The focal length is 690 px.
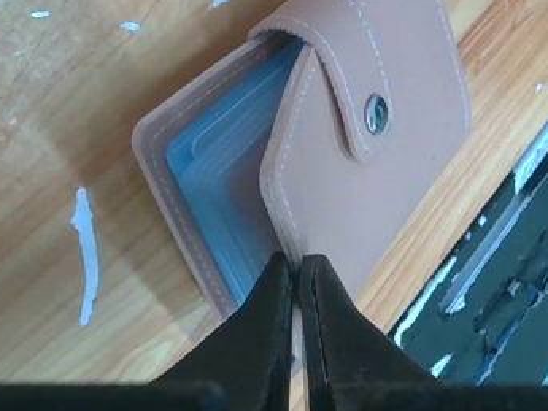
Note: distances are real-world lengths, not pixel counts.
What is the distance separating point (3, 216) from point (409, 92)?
10.5 cm

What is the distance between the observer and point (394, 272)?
0.801 feet

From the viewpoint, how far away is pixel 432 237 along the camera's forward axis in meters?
0.255

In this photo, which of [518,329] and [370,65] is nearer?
[370,65]

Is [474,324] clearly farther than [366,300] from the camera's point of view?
Yes

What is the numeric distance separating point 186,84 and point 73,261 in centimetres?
5.0

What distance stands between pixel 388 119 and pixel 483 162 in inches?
4.14

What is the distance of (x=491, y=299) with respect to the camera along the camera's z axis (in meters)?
0.298

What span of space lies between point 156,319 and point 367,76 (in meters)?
0.083

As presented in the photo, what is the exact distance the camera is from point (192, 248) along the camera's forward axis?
0.533 feet

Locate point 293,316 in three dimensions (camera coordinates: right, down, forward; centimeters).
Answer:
(0.3, 1.8, 11.5)

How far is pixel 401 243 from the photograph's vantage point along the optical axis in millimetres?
243

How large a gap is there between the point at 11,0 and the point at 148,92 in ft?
0.122

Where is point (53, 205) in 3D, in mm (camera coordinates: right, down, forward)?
(-49, 0, 157)

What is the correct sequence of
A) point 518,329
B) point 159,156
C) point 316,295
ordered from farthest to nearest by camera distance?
point 518,329
point 159,156
point 316,295

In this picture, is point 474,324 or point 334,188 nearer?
point 334,188

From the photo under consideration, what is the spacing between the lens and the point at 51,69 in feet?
0.488

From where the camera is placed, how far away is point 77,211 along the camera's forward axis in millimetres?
161

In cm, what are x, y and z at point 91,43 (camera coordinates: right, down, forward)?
(-4.0, -3.6, 15.3)

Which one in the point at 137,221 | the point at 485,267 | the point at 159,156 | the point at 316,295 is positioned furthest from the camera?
the point at 485,267

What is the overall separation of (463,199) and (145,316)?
13.8 centimetres

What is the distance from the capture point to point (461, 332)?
0.932 ft

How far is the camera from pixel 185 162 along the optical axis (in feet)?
0.495
